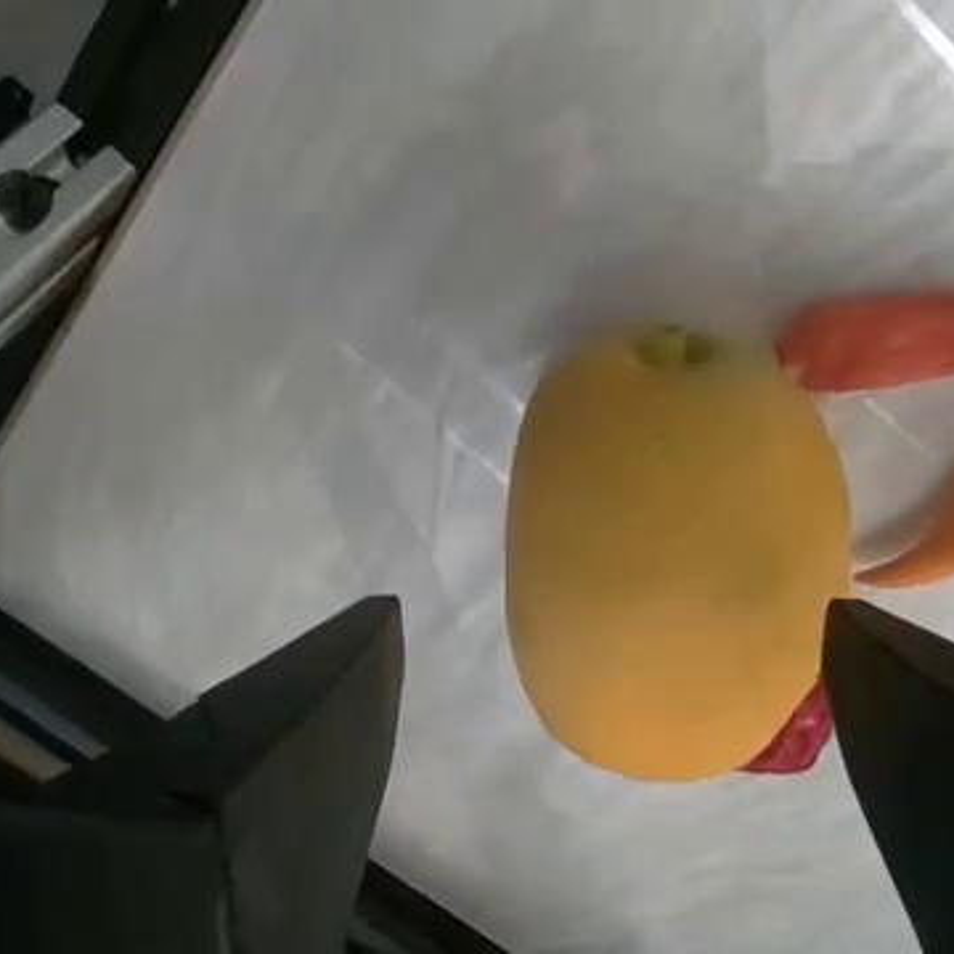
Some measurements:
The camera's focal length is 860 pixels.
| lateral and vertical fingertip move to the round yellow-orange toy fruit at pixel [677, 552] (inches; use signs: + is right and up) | [+0.3, +0.2] |
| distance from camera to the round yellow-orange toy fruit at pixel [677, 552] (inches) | 4.6 |
